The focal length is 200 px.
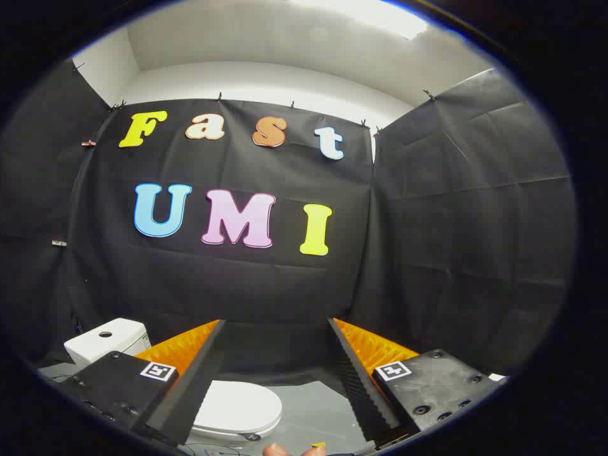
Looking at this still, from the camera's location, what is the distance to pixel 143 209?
812mm

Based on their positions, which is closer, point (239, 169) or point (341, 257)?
point (239, 169)

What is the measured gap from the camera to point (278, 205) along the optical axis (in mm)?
1063

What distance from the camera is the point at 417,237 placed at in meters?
0.92

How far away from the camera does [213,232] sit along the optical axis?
94.4cm

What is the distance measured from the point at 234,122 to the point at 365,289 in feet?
4.52

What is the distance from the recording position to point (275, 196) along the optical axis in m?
1.06

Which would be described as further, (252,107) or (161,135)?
(252,107)

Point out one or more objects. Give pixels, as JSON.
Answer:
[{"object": "floor", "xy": [312, 411]}, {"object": "toilet", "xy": [234, 411]}]

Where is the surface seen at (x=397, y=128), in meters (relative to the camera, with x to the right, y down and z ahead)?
(0.639, -0.747, 1.085)

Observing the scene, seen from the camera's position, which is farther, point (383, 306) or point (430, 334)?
point (383, 306)

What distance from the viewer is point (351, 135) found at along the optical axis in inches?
49.51

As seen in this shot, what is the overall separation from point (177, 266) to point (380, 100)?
2.30 metres

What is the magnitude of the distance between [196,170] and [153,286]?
75.0 centimetres

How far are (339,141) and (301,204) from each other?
57.6cm

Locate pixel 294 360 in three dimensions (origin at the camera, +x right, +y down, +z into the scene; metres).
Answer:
(-0.028, 0.970, 1.043)

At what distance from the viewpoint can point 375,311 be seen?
1040 mm

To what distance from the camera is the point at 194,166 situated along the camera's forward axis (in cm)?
92.6
